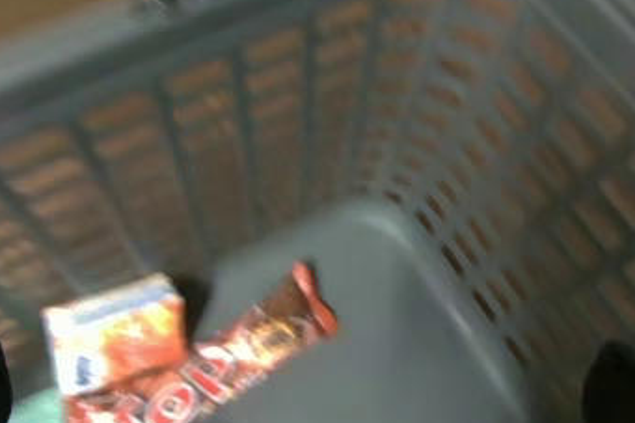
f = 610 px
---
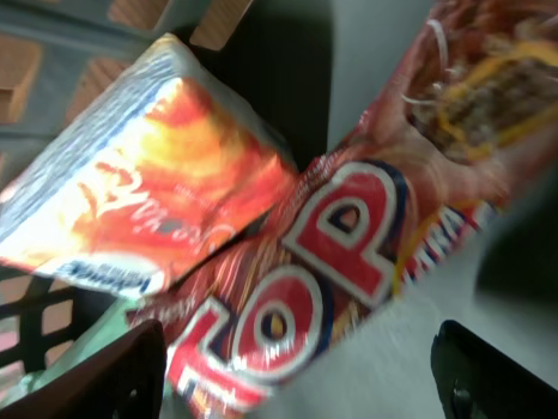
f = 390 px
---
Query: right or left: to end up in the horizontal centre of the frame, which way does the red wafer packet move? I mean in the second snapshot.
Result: left
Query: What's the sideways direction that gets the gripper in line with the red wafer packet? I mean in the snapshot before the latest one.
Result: left
